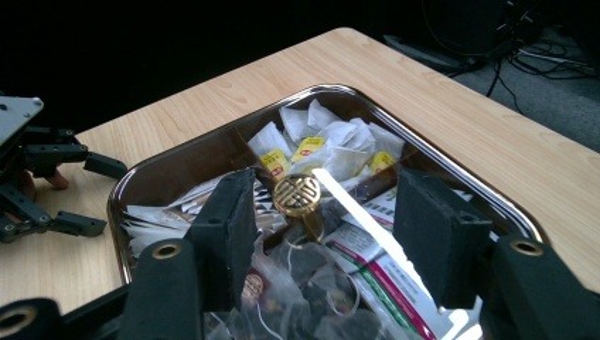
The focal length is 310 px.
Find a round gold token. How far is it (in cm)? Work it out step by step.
Position in the image: (296, 191)
Edges: (273, 195), (319, 195)
Size in the image = 319 - 273 = 46 px
True size ≈ 3.1 cm
Distance = focal length × true size / size in the image = 310 × 3.1 / 46 = 20.9 cm
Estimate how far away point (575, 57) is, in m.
1.550
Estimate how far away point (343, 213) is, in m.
0.249
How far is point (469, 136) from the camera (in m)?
0.348
